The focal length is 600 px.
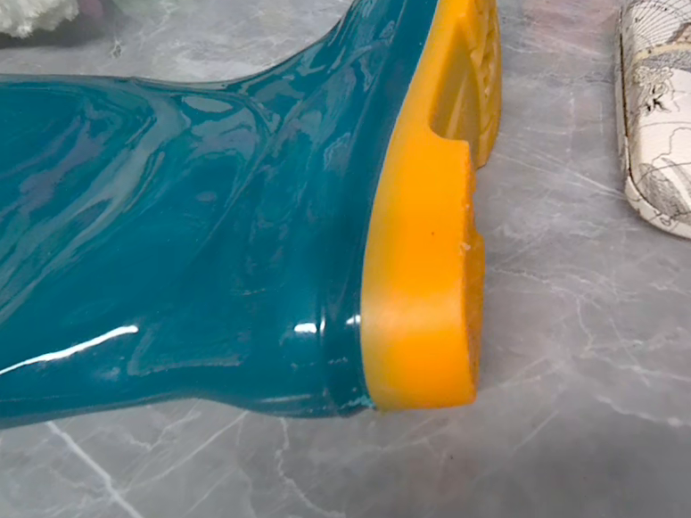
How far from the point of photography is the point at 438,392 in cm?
15.8

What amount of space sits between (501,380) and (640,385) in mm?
46

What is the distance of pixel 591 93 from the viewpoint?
29.7 cm

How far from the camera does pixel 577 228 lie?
0.777 ft

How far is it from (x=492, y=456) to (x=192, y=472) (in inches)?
3.66

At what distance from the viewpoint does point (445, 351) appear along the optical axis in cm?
15.0

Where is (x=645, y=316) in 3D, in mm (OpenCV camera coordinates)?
(111, 20, 207)

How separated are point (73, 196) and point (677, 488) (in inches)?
8.69

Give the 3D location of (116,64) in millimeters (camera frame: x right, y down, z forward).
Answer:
(-126, -104, 355)

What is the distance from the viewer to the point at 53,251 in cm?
21.3

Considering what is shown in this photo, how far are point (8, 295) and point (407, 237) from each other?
132 mm

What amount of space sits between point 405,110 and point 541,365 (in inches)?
3.66

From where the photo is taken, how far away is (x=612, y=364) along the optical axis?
198mm

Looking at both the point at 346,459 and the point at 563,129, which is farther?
the point at 563,129

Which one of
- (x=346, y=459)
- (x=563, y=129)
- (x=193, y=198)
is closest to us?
(x=346, y=459)

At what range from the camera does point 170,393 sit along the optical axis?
185mm

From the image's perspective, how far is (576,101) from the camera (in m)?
0.293

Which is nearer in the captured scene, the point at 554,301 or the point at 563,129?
the point at 554,301

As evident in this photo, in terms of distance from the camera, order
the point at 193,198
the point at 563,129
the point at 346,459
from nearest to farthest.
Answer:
1. the point at 346,459
2. the point at 193,198
3. the point at 563,129

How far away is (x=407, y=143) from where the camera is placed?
177mm

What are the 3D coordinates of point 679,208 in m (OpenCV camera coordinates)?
(0.123, -0.017, 0.204)

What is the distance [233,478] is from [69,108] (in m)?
0.157
